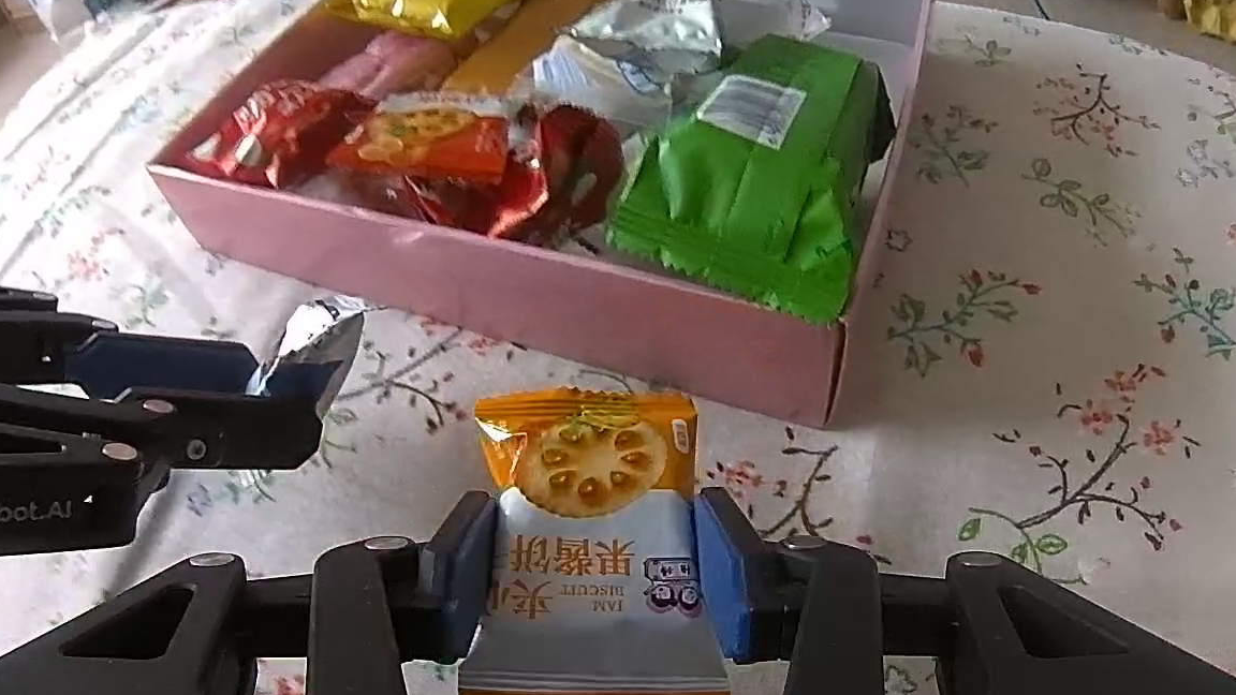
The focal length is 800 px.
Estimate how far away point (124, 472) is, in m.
0.121
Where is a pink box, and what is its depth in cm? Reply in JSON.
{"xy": [658, 327], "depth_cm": 19.9}
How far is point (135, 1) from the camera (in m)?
1.424
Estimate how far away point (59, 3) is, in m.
1.428
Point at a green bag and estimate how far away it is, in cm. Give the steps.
Pixel: (741, 197)
Edges: (666, 129), (857, 197)
Span in the image = sqrt((857 - 666)**2 + (197 - 129)**2) = 203 px
True span ~ 4.7 cm
Distance = focal length * true span / span in the image = 800 * 4.7 / 203 = 18.5 cm
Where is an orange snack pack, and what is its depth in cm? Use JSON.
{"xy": [592, 618], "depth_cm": 11.4}
